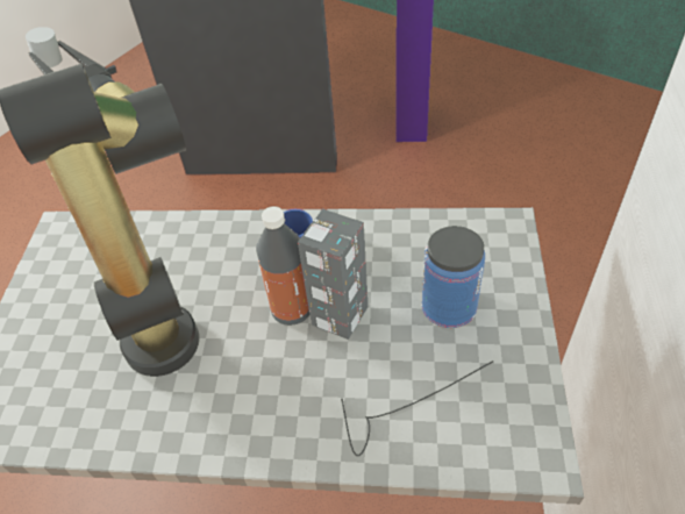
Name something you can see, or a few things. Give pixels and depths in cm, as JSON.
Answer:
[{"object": "jar", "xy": [452, 276], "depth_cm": 92.6}, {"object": "cylinder", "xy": [44, 45], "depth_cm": 97.5}, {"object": "bottle", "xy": [282, 269], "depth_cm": 94.1}]

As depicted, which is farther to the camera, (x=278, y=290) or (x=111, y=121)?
(x=278, y=290)

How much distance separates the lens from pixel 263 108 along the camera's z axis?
8.077 ft

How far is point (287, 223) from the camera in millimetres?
1133

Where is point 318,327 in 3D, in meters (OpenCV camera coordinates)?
(-0.039, 0.113, 1.041)

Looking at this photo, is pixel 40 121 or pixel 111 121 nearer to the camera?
pixel 40 121

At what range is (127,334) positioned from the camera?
0.919 metres

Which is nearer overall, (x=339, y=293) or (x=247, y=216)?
(x=339, y=293)

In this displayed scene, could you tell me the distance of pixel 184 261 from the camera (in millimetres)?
1155

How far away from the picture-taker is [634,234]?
1.121 meters

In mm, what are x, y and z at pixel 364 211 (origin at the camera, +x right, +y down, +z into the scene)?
(41, -85, 1209)

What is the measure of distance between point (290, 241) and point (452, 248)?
0.232 meters

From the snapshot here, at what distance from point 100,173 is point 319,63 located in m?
1.620

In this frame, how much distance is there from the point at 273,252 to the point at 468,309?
30.8cm

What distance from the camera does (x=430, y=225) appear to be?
1.175 metres

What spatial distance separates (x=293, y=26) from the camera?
2200 mm

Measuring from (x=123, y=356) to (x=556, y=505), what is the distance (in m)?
1.171

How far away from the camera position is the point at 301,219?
1.126 metres
